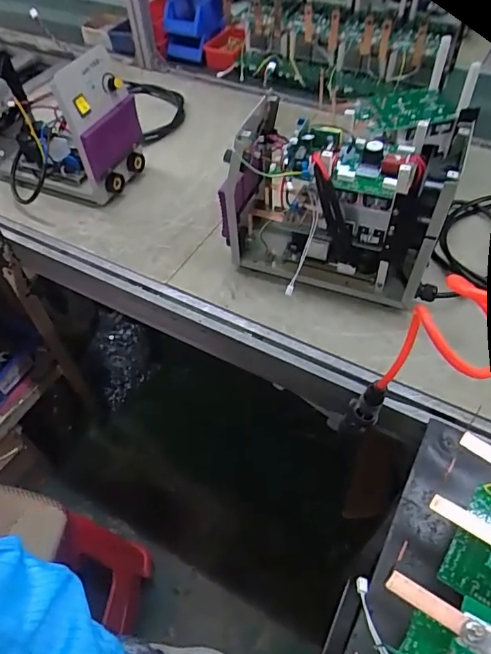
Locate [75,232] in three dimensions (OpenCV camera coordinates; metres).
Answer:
(-0.311, -0.173, 0.874)

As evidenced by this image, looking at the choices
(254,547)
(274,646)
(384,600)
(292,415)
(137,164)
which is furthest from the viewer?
(292,415)

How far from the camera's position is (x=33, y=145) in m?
0.915

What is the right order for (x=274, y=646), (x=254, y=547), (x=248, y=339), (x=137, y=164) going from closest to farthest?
(x=248, y=339)
(x=137, y=164)
(x=274, y=646)
(x=254, y=547)

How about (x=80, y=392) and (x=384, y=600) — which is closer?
(x=384, y=600)

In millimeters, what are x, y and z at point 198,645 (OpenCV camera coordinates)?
(-105, 706, 1059)

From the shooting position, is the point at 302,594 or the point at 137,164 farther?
the point at 302,594

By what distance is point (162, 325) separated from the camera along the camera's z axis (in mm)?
793

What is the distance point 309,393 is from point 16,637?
52.1 cm

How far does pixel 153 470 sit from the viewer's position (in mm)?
1354

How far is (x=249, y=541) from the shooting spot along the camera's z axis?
1.211m

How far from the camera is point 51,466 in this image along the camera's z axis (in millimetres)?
1251

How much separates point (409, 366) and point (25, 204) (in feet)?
2.462

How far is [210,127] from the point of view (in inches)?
41.87

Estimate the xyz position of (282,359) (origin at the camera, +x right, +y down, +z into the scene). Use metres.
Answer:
(0.053, 0.047, 0.693)

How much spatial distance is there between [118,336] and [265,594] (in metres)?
0.800

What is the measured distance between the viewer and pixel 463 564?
1.527ft

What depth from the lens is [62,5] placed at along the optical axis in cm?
148.9

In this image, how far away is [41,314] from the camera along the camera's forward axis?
1.027 metres

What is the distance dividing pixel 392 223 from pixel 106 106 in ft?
1.726

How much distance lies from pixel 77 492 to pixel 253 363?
791 millimetres

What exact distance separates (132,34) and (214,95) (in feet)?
0.980

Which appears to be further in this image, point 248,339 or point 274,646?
point 274,646
